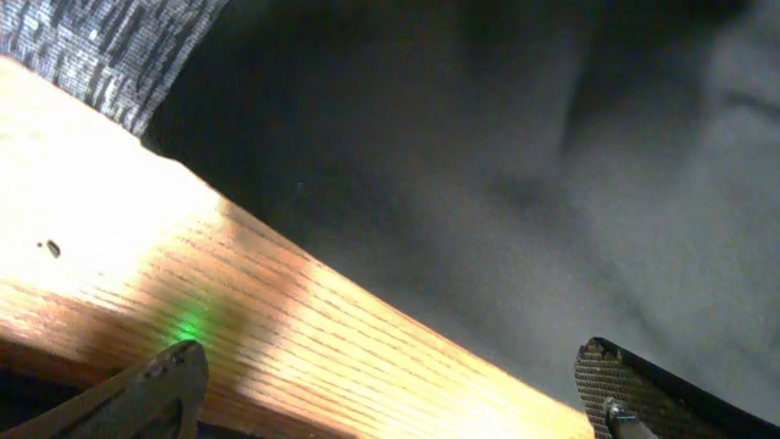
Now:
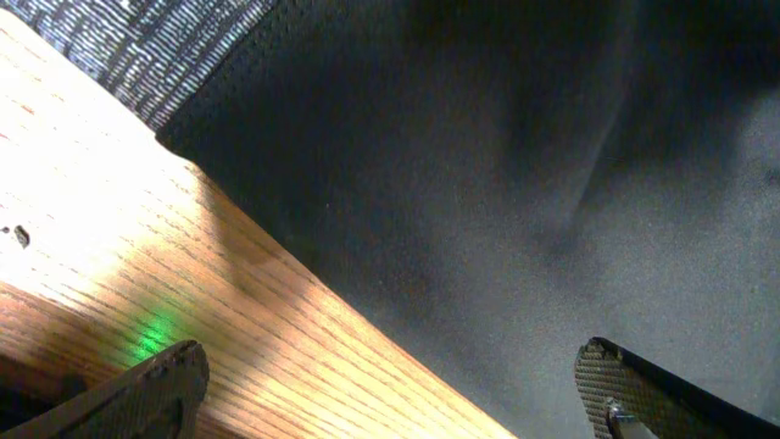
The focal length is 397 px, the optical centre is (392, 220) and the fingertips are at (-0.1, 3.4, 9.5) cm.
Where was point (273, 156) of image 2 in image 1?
[246, 147]
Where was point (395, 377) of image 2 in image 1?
[402, 341]
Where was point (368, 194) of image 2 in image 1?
[338, 169]
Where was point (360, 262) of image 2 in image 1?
[343, 234]
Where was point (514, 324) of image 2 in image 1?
[503, 277]
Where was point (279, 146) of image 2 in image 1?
[250, 137]
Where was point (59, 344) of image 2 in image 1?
[100, 341]
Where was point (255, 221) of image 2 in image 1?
[243, 208]
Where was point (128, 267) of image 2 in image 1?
[145, 265]
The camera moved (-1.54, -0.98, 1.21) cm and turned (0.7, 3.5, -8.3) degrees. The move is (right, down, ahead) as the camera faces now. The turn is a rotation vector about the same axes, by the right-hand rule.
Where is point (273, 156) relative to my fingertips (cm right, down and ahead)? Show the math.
Match in image 1: (246, 147)
Lens distortion: small
Corrected for the turn = (246, 147) rotated by (-0.7, -3.5, 8.3) degrees = (230, 128)
Disparity in x = 230 − 273 = -43 px
Pixels from centre = 230 − 392 = -162 px
Depth = (focal length × move right − pixels from centre × move ahead) / disparity = (397 × (-1.54) − (-162) × 1.21) / (-43) = (-611.38 − (-196.02)) / (-43) = -415.36 / (-43) = 9.7 cm
Right of the camera = (x − centre x) × depth / focal length = (273 − 392) × 9.7 / 397 = -2.9 cm
Down from the camera = (y − centre y) × depth / focal length = (156 − 220) × 9.7 / 397 = -1.6 cm
From the fingertips = (right, down, depth) − fingertips = (-2.9, -1.6, 9.7) − (-0.1, 3.4, 9.5) = (-2.8, -5.0, 0.2) cm
Between the fingers? no
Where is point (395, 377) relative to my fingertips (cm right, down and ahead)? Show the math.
Match in image 1: (402, 341)
Lens distortion: small
Corrected for the turn = (402, 341) rotated by (-0.7, -3.5, 8.3) degrees = (360, 345)
Disparity in x = 360 − 395 = -35 px
Pixels from centre = 360 − 392 = -32 px
Depth = (focal length × move right − pixels from centre × move ahead) / disparity = (397 × (-1.54) − (-32) × 1.21) / (-35) = (-611.38 − (-38.72)) / (-35) = -572.66 / (-35) = 16.4 cm
Right of the camera = (x − centre x) × depth / focal length = (395 − 392) × 16.4 / 397 = 0.1 cm
Down from the camera = (y − centre y) × depth / focal length = (377 − 220) × 16.4 / 397 = 6.5 cm
From the fingertips = (right, down, depth) − fingertips = (0.1, 6.5, 16.4) − (-0.1, 3.4, 9.5) = (0.2, 3.1, 6.9) cm
Between the fingers? no
